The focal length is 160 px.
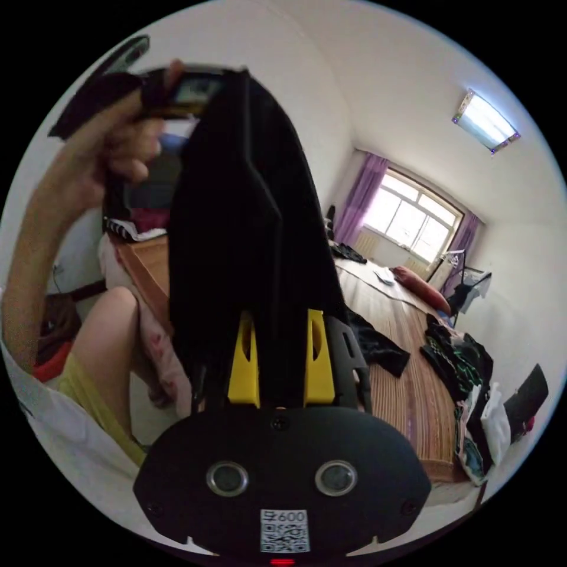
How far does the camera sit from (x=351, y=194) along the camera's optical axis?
4.376 metres

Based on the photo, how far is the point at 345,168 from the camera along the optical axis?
4033 millimetres

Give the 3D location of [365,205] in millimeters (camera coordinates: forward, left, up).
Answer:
(4298, -2529, 2558)

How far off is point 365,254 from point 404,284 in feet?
12.004

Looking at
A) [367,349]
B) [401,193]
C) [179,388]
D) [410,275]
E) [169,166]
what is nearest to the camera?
[179,388]

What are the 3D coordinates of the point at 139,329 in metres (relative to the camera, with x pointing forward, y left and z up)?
(0.410, 0.465, -0.130)

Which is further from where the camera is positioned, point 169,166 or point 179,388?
point 169,166

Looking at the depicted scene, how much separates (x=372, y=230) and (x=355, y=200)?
3.536 feet

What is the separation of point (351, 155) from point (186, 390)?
6.209 meters

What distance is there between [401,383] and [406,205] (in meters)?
5.791

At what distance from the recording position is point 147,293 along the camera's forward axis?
449 mm

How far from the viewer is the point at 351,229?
471.2cm

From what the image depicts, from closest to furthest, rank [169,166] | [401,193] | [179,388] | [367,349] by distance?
1. [179,388]
2. [367,349]
3. [169,166]
4. [401,193]

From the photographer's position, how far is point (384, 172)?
368.9cm

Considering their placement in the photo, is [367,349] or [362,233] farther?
[362,233]

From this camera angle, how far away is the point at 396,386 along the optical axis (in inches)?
18.32

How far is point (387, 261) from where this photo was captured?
470.0 centimetres

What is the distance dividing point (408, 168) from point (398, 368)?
19.223 feet

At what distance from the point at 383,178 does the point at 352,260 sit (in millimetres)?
4318

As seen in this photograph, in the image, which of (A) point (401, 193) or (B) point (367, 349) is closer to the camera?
(B) point (367, 349)

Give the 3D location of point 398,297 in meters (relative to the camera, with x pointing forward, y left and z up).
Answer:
(1.212, -0.999, -0.062)

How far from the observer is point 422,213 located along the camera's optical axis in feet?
12.546

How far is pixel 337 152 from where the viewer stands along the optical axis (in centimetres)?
318.0
